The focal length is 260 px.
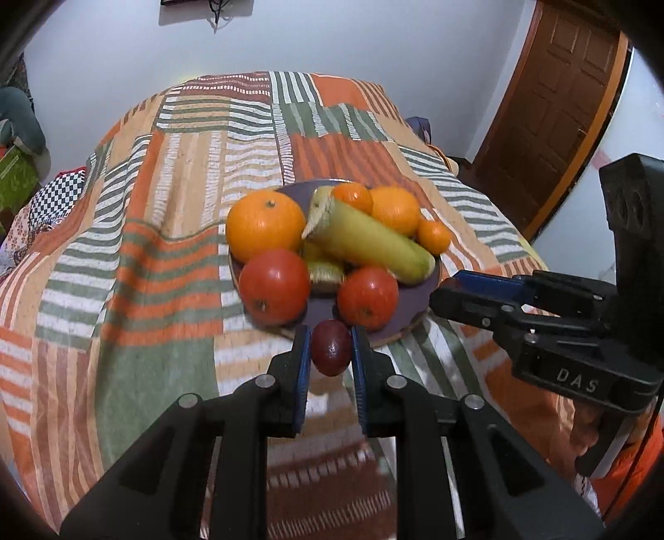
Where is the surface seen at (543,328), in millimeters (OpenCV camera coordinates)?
(92, 27, 81)

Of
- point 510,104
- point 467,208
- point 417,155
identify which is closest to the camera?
point 467,208

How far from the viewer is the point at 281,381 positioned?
0.262 feet

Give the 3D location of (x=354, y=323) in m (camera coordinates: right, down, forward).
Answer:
(0.014, 0.039, 0.175)

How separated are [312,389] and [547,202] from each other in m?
1.332

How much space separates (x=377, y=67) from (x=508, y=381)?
1497mm

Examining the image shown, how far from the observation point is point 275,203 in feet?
0.617

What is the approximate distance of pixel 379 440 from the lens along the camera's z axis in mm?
134

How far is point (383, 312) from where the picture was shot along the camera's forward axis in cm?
16.9

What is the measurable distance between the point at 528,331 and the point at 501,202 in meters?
2.103

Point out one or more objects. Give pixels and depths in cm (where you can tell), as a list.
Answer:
- dark red grape [331,347]: 11.0 cm
- purple plate [411,308]: 19.9 cm
- brown door [552,108]

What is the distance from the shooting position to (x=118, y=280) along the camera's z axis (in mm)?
147

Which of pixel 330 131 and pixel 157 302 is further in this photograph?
pixel 330 131

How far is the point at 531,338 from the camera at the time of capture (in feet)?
0.251

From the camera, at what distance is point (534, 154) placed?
1283mm

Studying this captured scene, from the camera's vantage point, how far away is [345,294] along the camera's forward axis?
0.171 metres

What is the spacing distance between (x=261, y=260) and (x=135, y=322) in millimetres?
126

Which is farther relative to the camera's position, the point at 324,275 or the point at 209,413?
the point at 324,275
